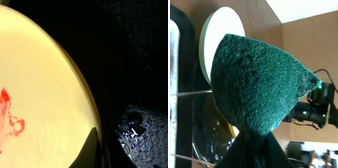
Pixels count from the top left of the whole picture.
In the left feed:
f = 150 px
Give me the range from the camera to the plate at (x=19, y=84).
Its depth is about 15.2 centimetres.
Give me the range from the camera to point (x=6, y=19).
Its depth is about 13.9 centimetres.
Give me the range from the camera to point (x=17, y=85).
Its depth is about 15.4 centimetres.
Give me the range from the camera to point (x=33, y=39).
Its depth is about 13.2 centimetres.
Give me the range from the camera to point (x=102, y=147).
Its depth is about 7.0 centimetres.
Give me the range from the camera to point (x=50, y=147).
Its depth is about 14.6 centimetres.
